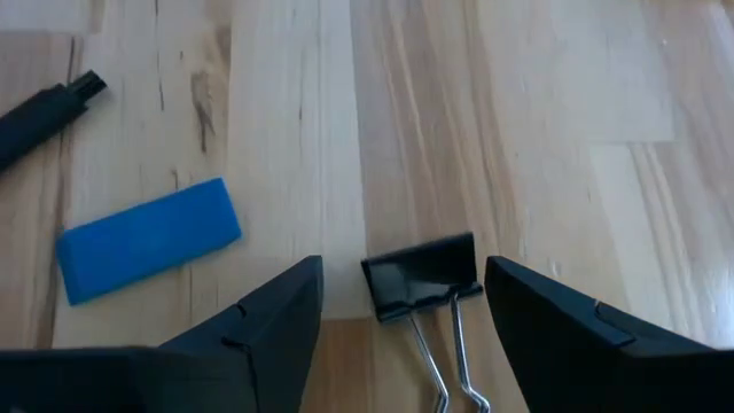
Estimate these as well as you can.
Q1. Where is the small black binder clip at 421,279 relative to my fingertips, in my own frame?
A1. Right by 0.4 centimeters, down by 0.4 centimeters, forward by 0.2 centimeters.

